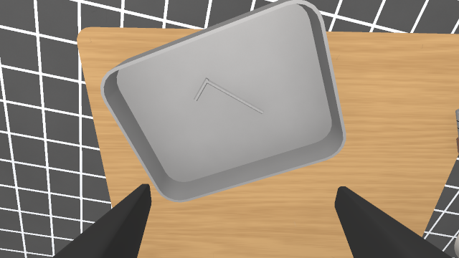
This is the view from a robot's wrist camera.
In gripper-forward terms, how far away is the tray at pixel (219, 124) from the tips? Answer in inches.
Answer: 4
how far to the hex key from the fingertips
Answer in inches.
Answer: 4
Does the ray from the fingers go within 1 inch of pixel (182, 36)? Reply YES or NO.
Answer: NO
gripper axis vs the tray: inside 1.6 inches? Reply YES or NO.
Answer: YES
gripper pushed 7 inches where it points... still short of pixel (234, 109)? Reply YES or NO.
Answer: NO
In the robot's wrist image, does the tool tip move up or down to aim at pixel (207, 208)?
Answer: down
What lateral offset separates pixel (207, 208) from the gripper's fingertips? Answer in inches.
Answer: left by 1
What is the distance between the camera and pixel (207, 208)? Answer in inches.
Answer: 11
